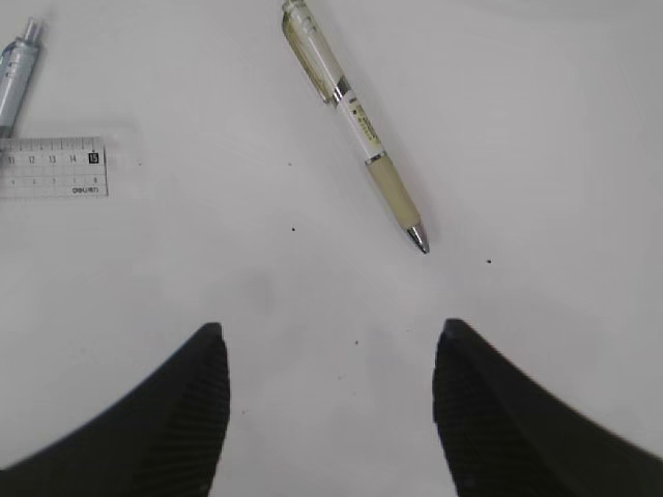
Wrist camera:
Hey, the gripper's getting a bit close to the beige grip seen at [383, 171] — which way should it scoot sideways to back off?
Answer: left
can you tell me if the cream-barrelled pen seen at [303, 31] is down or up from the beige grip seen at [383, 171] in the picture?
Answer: up
